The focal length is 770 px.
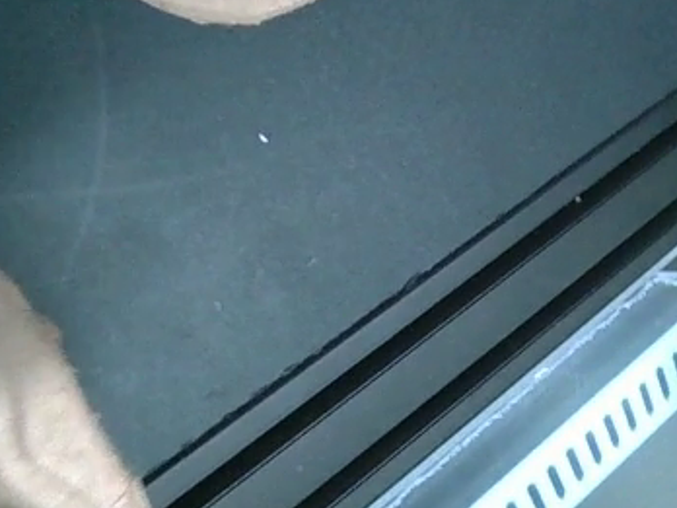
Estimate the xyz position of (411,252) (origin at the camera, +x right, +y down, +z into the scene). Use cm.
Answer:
(2.4, 0.0, 24.8)

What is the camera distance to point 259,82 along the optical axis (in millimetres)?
216

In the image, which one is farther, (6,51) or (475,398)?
(475,398)

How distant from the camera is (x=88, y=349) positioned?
20.7 centimetres

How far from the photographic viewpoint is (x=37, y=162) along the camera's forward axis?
19.5 cm

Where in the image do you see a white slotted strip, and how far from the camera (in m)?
(642, 392), 0.308 m

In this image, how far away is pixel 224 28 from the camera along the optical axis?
20.9cm

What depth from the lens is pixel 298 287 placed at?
232 millimetres

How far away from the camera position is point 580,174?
275 millimetres

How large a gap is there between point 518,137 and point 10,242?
0.160 meters

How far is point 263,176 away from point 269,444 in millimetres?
82

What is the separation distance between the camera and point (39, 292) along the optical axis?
7.87 inches

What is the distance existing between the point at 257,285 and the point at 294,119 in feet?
0.160

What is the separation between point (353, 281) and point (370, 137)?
0.044m

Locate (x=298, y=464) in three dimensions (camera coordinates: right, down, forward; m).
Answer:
(-0.012, 0.067, 0.241)

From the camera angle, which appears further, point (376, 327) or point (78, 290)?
point (376, 327)

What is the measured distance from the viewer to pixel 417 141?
0.242 m

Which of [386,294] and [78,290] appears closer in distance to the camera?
[78,290]
